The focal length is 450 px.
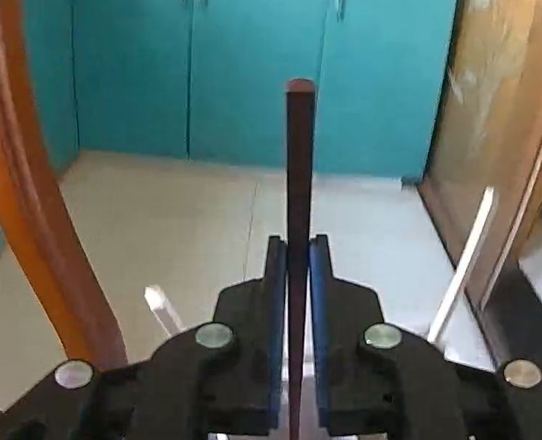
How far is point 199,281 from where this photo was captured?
114.6cm

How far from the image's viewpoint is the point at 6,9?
0.18 meters

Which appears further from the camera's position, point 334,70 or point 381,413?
point 334,70

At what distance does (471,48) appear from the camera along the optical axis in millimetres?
1210

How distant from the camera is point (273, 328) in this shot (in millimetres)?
92

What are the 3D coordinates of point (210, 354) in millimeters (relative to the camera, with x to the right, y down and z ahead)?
(-11, 25, 81)

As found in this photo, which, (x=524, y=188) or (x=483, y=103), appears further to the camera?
(x=483, y=103)

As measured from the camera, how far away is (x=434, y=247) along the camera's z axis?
4.421 ft

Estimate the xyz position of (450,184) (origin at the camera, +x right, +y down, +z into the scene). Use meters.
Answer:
(0.574, -0.100, 1.361)

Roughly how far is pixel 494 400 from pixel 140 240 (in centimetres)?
124.6

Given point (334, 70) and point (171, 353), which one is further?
point (334, 70)

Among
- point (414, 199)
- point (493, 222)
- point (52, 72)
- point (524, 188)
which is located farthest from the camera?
point (414, 199)

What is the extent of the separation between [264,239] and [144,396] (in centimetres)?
125.7

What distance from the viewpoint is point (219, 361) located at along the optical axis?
3.19 inches

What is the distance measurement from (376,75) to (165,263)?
879 mm

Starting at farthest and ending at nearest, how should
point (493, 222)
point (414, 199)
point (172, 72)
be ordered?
point (414, 199)
point (172, 72)
point (493, 222)

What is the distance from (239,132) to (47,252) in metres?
1.32

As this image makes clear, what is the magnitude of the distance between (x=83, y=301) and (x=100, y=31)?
1.31 meters

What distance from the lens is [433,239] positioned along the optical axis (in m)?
1.38

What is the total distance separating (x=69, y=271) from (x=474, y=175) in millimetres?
1174

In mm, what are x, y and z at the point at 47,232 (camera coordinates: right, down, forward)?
(-128, 11, 238)

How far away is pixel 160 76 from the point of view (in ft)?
4.61

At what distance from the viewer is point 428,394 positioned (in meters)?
0.07
